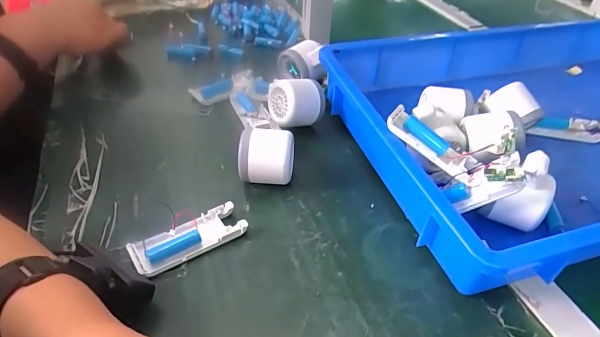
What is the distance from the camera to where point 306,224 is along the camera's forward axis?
387mm

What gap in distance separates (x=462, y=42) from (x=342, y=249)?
0.384m

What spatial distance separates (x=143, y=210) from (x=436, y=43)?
44.5cm

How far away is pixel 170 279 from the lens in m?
0.334

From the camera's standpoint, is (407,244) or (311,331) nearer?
(311,331)

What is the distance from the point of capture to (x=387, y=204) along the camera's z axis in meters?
0.408

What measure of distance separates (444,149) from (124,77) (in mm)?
468

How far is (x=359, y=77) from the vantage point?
0.548 m

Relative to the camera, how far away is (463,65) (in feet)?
1.913

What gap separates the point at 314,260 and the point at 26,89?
0.432 m

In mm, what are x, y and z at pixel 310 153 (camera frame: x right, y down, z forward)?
(14, -17, 473)

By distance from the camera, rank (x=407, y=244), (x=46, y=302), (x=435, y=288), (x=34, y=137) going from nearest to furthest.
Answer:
(x=46, y=302) < (x=435, y=288) < (x=407, y=244) < (x=34, y=137)

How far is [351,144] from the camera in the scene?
47.8cm

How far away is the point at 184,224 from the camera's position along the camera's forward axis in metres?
0.370

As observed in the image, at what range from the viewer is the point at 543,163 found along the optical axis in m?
0.333

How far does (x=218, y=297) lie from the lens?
32.4 centimetres

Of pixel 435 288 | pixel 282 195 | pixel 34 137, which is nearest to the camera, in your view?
pixel 435 288

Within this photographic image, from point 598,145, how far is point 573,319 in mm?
280

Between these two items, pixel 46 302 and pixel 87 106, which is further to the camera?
pixel 87 106

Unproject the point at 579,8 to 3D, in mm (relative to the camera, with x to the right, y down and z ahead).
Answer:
(643, -364, 898)

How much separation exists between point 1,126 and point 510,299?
1.976 ft

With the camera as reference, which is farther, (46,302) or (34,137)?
(34,137)

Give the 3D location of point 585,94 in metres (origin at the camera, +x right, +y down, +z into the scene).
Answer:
(0.463, -0.117, 0.622)
